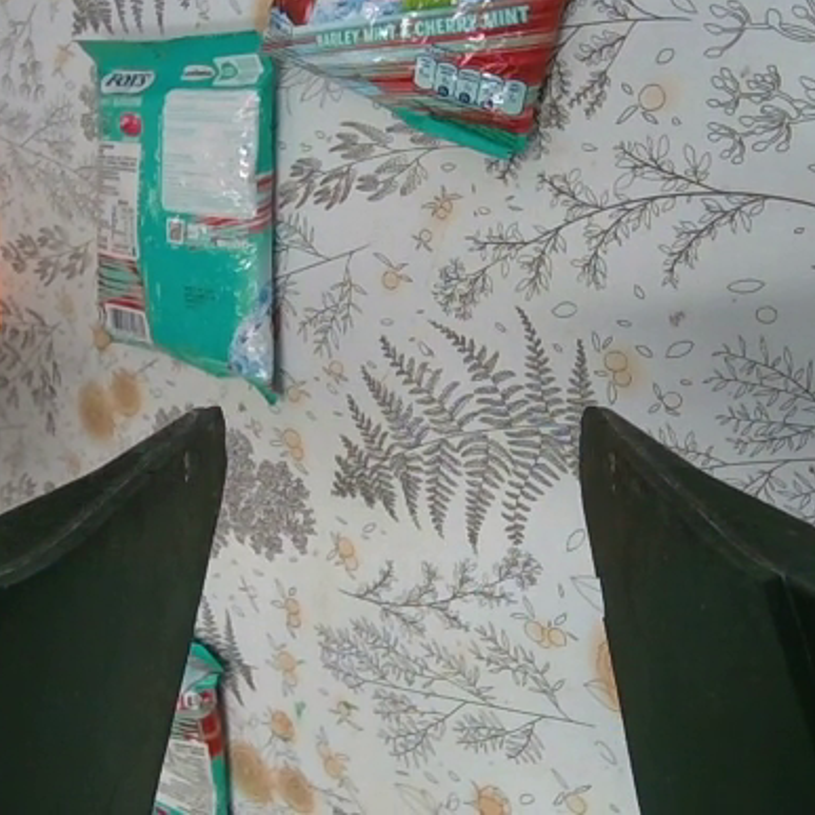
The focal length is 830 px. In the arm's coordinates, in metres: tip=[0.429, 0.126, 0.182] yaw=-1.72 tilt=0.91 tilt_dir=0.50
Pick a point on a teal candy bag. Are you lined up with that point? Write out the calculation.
Teal candy bag: pixel (184, 104)
Going straight down, the gripper lands at: (709, 304)
Gap right in the image ≈ -0.245 m
Gap up in the image ≈ 0.073 m
Image right, in the arm's axes = (cos(yaw), sin(yaw)) = (cos(-1.72), sin(-1.72)) = (-0.149, -0.989)
Image up, in the arm's axes = (-sin(yaw), cos(yaw)) = (0.989, -0.149)
Move = gap right × image right + gap up × image up = -0.245 × (-0.149, -0.989) + 0.073 × (0.989, -0.149) = (0.109, 0.231) m
New position = tip + move = (0.429, 0.126) + (0.109, 0.231) = (0.538, 0.357) m
Distance to move = √(0.109² + 0.231²) = 0.255 m
Lined up (within 0.02 m)? 0.255 ≥ 0.02, so no
